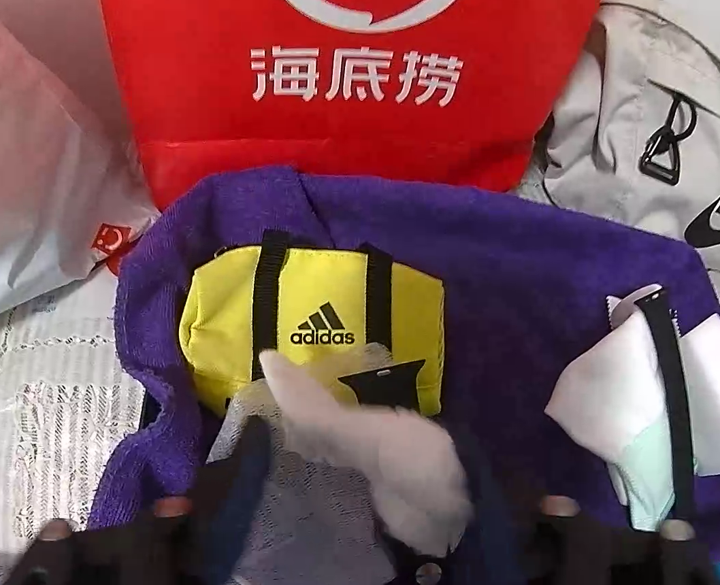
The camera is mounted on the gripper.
(1) 40 cm — is the surface at (451, 336) closer than that to the camera? Reply YES or NO.
Solution: YES.
(2) Work out how far the surface at (418, 241) is from the camera's viewpoint. Measure in centimetres.
Solution: 22.3 cm.
(3) How far is the surface at (640, 466) from me, looking through this camera? Measure in centimetres.
Solution: 14.5 cm.
